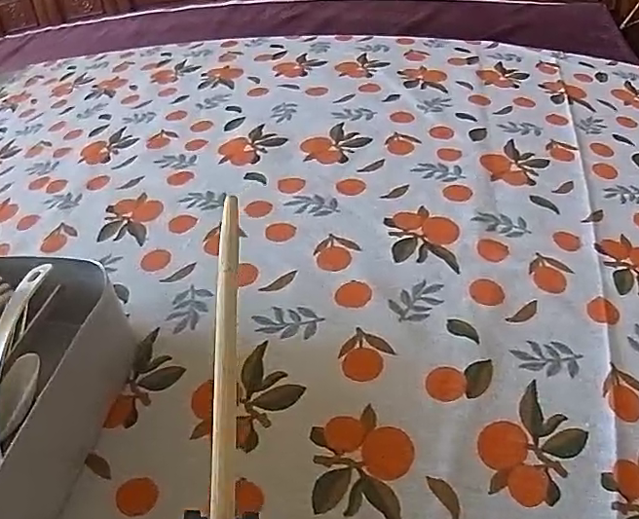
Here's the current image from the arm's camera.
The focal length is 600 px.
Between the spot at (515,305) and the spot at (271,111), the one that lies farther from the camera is the spot at (271,111).
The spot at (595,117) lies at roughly 490 mm from the camera.
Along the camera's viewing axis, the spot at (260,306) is 336 mm out.
